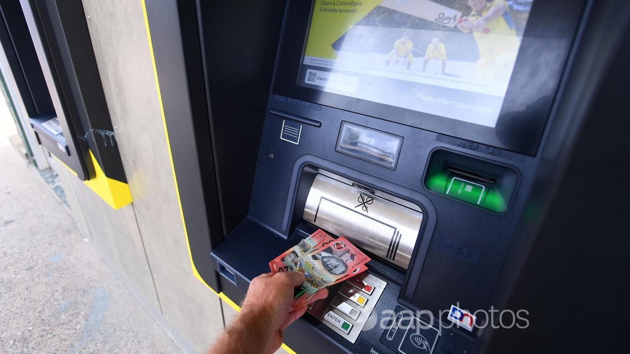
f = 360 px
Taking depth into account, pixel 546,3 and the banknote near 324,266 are 39.7 cm apart.
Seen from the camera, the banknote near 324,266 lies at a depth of 50.8 cm.
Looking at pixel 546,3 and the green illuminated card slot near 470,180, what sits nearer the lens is pixel 546,3.
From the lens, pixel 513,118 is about 38.9 cm away.
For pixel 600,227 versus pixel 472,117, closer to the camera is pixel 600,227.
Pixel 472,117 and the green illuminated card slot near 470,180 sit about 7.4 cm from each other.
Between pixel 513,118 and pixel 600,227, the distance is 16.5 cm.
